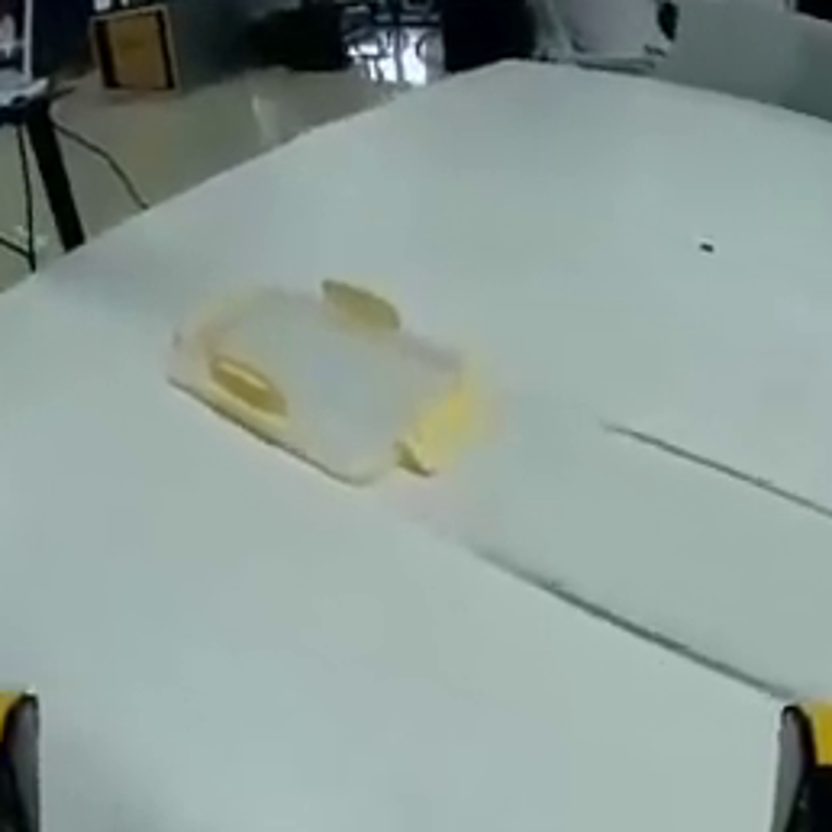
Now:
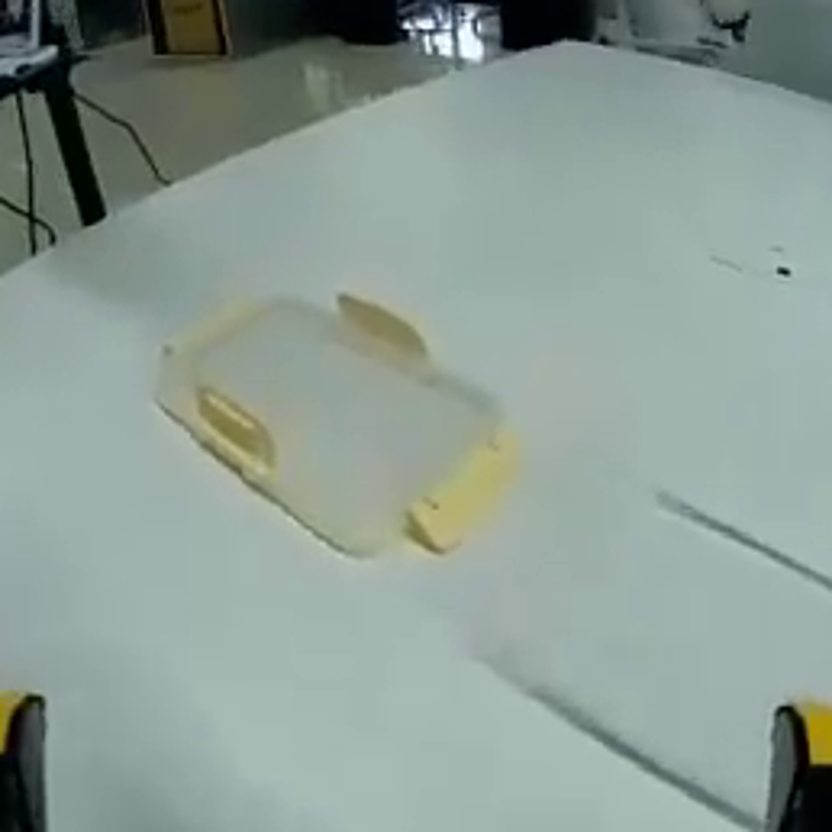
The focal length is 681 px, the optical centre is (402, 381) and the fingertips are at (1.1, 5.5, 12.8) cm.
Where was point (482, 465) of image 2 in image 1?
[454, 407]
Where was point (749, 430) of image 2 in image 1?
[689, 371]
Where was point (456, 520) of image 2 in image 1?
[438, 451]
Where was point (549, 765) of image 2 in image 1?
[539, 629]
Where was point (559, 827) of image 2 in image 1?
[553, 676]
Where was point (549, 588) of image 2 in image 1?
[522, 497]
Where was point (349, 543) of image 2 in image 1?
[350, 474]
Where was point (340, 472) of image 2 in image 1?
[338, 420]
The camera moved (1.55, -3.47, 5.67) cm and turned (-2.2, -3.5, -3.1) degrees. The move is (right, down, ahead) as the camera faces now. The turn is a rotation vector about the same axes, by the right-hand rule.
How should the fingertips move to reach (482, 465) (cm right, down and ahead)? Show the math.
Same point in image 1: (454, 407)
Lens distortion: small
Corrected for the turn = (454, 407) rotated by (2.2, 3.5, 3.1) degrees = (495, 385)
Parallax in y = 385 - 465 = -80 px
Pixels from centre = 385 - 381 = 4 px
Depth = (focal length * move down - pixels from centre * move ahead) / parallax = (681 * (-3.47) - 4 * 5.67) / (-80) = (-2363.07 - 22.68) / (-80) = -2385.75 / (-80) = 29.8 cm
Right of the camera = (x - centre x) * depth / focal length = (482 - 402) * 29.8 / 681 = 3.5 cm
Down from the camera = (y - centre y) * depth / focal length = (465 - 381) * 29.8 / 681 = 3.7 cm
From the fingertips = (right, down, depth) - fingertips = (3.5, 3.7, 29.8) - (1.1, 5.5, 12.8) = (2.4, -1.8, 17.0) cm
Between the fingers? no
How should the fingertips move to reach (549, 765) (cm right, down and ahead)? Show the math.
Same point in image 1: (539, 629)
Lens distortion: too large to triangulate
Depth by eye: about 19.6 cm
Right of the camera: about 4.9 cm
Down from the camera: about 12.7 cm
From the fingertips = (right, down, depth) - fingertips = (4.9, 12.7, 19.6) - (1.1, 5.5, 12.8) = (3.8, 7.2, 6.8) cm
Between the fingers? no
